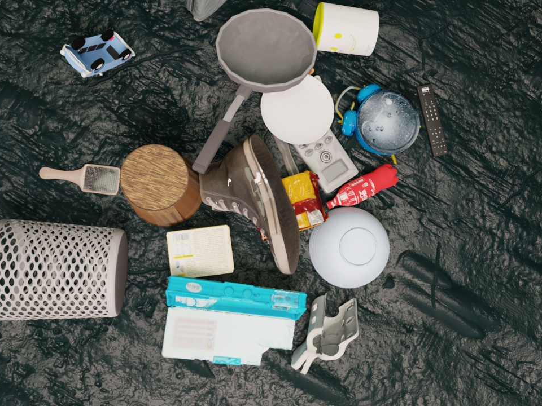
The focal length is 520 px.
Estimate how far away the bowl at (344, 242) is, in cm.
92.2
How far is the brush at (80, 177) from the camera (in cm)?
90.0
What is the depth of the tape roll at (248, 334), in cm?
91.9
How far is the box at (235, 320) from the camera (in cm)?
88.3
